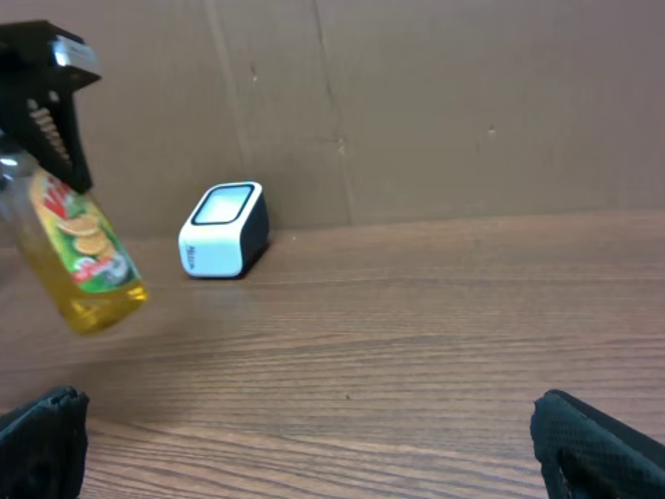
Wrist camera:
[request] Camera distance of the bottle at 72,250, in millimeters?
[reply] 287
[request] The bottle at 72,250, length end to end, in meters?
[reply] 0.124
